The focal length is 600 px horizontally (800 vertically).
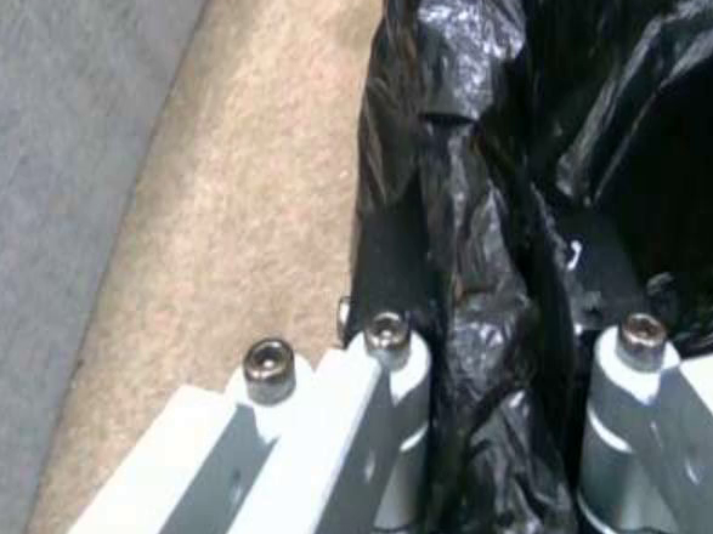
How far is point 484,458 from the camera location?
0.298 ft

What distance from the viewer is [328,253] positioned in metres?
0.39

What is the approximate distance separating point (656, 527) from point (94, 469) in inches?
14.15

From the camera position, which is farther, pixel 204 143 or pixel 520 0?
pixel 204 143

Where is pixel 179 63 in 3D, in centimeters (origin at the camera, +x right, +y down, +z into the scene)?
(-13.2, -11.6, 45.9)

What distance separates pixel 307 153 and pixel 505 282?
0.33 metres

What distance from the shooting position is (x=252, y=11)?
0.47m

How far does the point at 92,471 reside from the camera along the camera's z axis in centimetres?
38.1

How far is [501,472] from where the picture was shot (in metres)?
0.09

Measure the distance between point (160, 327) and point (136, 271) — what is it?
0.04 meters

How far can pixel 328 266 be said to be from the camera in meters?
0.39

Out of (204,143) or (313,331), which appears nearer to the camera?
(313,331)

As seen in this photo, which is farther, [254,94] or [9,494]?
[254,94]

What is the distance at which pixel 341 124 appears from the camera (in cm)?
41.6

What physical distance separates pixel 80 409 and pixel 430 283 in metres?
0.35

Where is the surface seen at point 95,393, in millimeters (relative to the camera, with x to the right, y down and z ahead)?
(-160, 58, 395)

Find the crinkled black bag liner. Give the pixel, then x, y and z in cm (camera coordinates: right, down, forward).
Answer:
[477, 254], at (2.1, -0.2, 10.0)

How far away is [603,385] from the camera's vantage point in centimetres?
8.6
